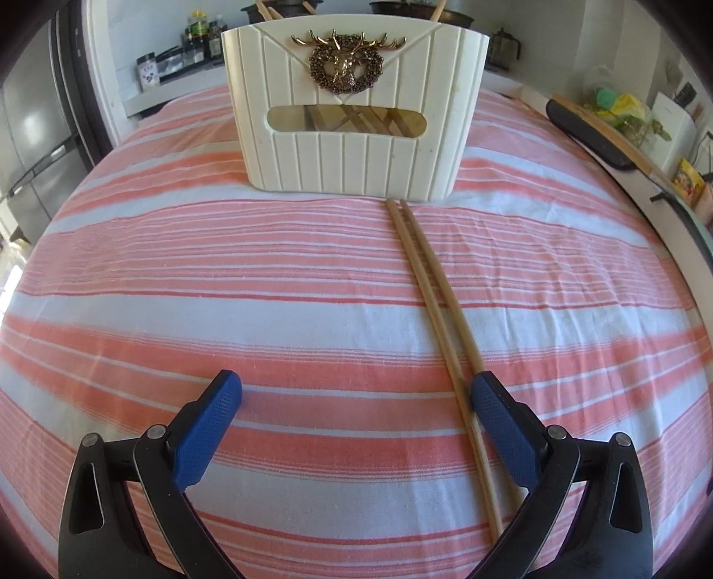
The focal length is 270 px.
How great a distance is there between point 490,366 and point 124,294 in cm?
21.5

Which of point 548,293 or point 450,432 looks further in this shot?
point 548,293

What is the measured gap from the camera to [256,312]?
0.423 ft

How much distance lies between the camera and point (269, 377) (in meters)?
0.111

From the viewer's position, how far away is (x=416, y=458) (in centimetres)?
9.4

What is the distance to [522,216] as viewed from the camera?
0.181 m

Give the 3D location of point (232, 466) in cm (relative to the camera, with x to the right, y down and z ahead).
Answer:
(-4.9, 7.0, 8.8)

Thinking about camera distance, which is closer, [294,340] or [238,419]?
[238,419]

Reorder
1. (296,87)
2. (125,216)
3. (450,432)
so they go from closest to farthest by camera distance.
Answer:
(450,432)
(296,87)
(125,216)

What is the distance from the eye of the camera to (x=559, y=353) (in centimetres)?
11.9

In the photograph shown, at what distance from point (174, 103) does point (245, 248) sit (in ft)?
1.927

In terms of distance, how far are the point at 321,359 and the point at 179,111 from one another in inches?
20.96

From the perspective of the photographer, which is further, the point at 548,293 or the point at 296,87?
the point at 548,293

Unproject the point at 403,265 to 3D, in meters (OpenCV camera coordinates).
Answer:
(0.027, -0.016, 0.147)

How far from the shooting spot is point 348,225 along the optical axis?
163mm

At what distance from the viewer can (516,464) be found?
0.063 m

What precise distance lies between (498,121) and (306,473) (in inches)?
18.17

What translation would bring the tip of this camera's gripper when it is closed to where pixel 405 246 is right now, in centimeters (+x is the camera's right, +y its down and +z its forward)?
(2.9, -6.2, 2.3)

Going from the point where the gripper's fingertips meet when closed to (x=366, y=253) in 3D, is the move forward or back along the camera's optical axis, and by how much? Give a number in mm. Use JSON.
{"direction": "forward", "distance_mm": 21}

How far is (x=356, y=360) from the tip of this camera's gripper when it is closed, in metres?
0.015

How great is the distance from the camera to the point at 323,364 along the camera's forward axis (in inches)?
4.56

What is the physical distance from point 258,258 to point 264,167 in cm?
7.0

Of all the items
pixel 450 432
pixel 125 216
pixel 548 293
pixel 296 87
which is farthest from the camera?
pixel 125 216

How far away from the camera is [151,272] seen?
141 mm

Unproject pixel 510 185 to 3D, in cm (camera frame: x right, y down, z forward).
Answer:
(13.9, -9.7, 20.4)

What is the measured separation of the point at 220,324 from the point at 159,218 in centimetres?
12.2

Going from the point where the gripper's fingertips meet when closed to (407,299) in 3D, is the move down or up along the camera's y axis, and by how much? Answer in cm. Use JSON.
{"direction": "up", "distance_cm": 3.2}
